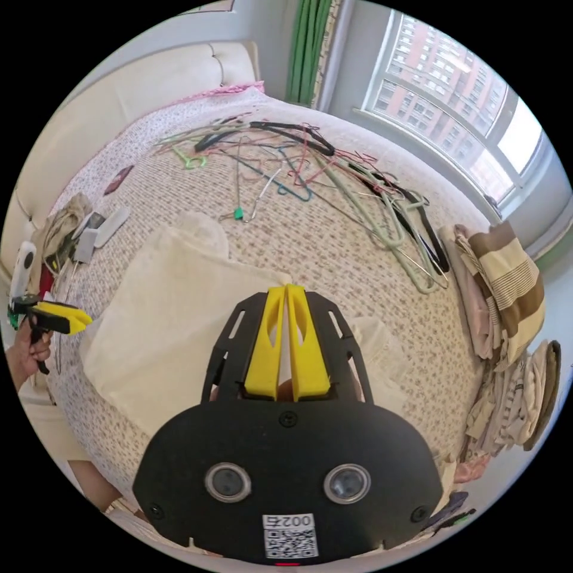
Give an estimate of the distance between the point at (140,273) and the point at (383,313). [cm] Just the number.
51.9
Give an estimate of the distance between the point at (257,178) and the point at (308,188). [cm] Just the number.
14.5
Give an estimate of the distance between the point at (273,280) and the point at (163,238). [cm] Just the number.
28.4
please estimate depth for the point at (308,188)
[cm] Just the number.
39.9
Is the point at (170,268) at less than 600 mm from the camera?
yep
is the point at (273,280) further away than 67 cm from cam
nope
